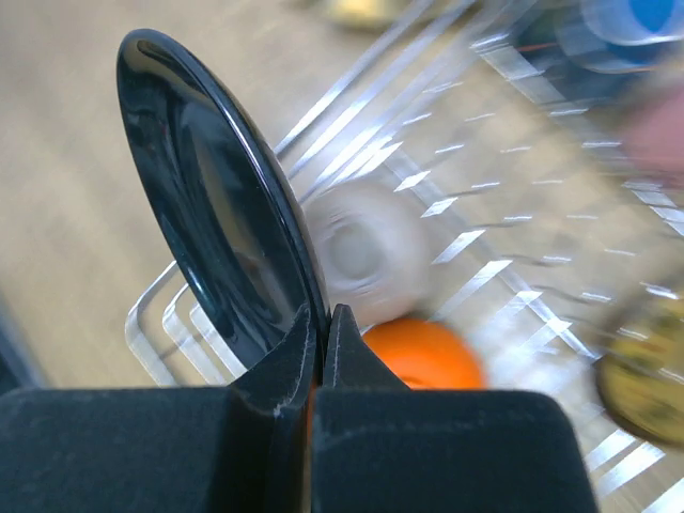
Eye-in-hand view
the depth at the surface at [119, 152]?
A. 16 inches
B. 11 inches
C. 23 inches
A
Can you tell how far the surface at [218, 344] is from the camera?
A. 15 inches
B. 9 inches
A
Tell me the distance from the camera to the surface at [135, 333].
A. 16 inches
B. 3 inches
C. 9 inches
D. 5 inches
A
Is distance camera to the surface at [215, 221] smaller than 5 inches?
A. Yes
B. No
B
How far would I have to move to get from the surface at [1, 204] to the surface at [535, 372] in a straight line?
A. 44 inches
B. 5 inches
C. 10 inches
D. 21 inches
D
